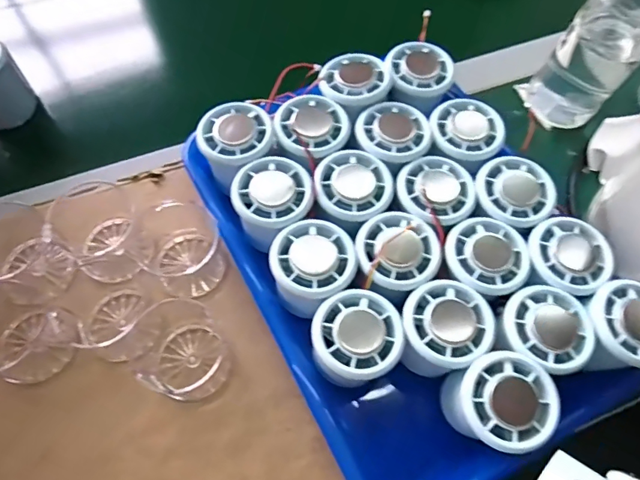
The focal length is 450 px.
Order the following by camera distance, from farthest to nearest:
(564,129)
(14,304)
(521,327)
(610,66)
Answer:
(564,129)
(610,66)
(14,304)
(521,327)

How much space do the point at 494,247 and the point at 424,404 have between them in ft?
0.398

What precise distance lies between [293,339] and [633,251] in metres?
0.268

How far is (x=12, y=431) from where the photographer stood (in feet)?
0.990

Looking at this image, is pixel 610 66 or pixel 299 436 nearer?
pixel 299 436

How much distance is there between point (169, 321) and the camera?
1.102ft

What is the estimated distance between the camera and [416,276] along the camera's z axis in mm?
306

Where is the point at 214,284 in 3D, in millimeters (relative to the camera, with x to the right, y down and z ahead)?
(-83, 36, 353)

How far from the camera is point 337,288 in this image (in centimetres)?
29.7

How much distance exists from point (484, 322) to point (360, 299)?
0.081 metres

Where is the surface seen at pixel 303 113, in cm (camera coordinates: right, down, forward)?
(-1.3, -9.7, 35.6)

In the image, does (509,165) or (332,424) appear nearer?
(332,424)

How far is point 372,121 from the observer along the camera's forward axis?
1.175 feet

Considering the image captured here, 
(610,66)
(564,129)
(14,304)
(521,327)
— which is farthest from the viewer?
(564,129)

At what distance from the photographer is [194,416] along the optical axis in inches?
12.13

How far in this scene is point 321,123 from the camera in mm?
354

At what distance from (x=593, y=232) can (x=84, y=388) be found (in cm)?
37.9

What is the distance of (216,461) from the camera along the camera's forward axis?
0.297 meters

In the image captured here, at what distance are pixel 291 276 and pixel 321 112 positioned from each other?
13.8 cm

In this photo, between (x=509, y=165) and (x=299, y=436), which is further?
(x=509, y=165)

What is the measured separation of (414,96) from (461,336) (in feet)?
0.655

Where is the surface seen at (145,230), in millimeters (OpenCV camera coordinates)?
(-141, -7, 366)

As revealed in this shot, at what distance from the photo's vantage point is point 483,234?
32.2 centimetres
